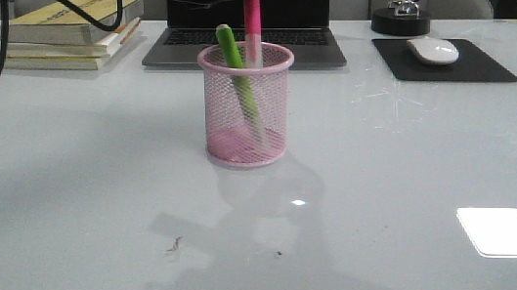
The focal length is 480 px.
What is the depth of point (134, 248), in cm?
35.5
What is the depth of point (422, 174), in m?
0.446
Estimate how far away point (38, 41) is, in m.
0.707
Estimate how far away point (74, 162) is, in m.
0.470
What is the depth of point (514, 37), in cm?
87.0
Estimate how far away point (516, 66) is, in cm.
72.1
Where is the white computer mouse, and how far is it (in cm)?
(432, 51), 70.6 cm
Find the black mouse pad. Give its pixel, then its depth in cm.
(405, 60), 73.8 cm
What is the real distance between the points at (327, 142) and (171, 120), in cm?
18.2
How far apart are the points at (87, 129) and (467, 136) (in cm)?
41.5
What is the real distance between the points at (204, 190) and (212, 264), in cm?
9.4
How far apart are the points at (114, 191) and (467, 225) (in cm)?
29.3
